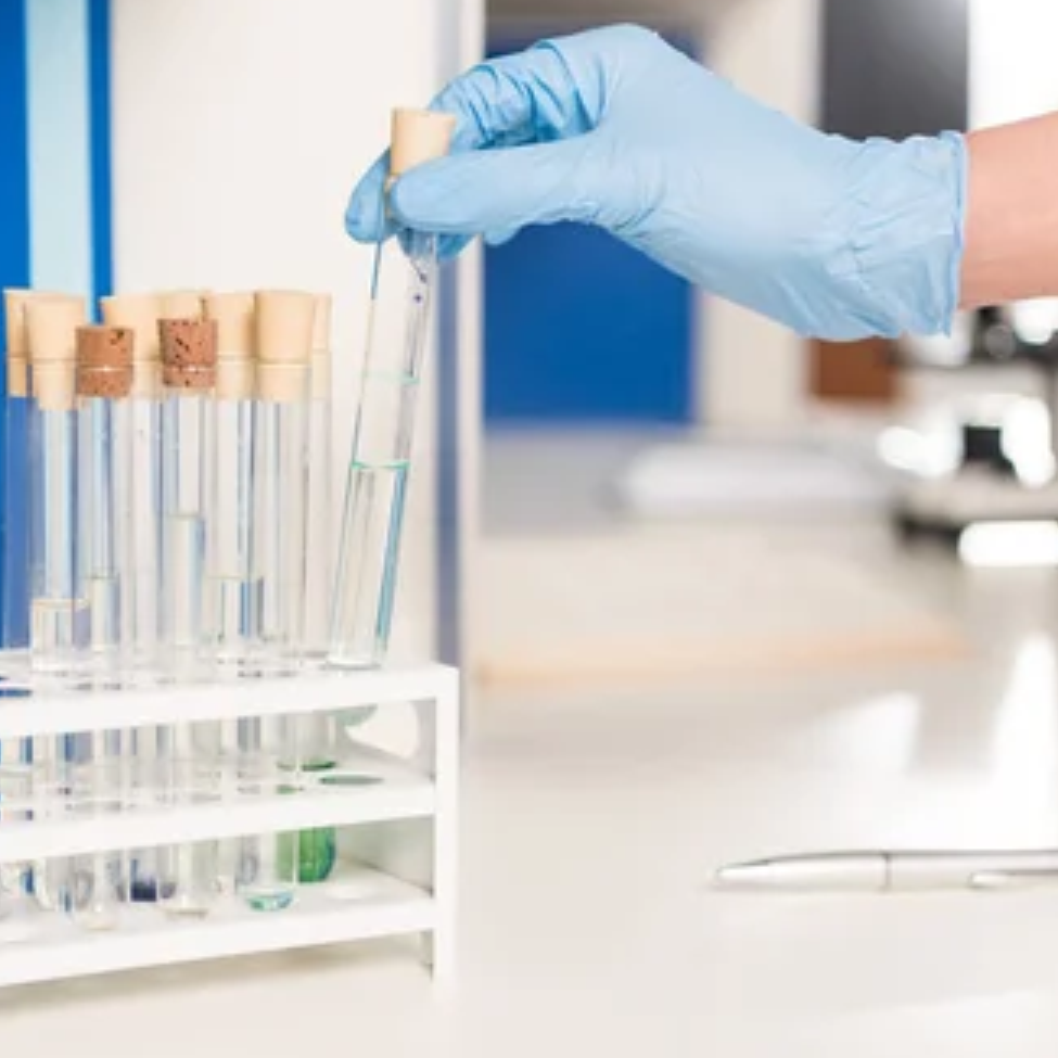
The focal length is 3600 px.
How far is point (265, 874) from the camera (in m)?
1.031
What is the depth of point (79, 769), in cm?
101.2
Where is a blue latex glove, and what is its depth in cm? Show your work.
Location: (695, 183)
Edges: (382, 157), (961, 242)
Apparent size = √((961 - 382)² + (242 - 157)²) = 585 px
Real size ≈ 16.8 cm
Depth = focal length · real size / apparent size = 3600 · 16.8 / 585 = 103.4 cm
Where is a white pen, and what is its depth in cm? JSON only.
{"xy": [926, 870], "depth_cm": 113.1}
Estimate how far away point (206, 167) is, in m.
1.434
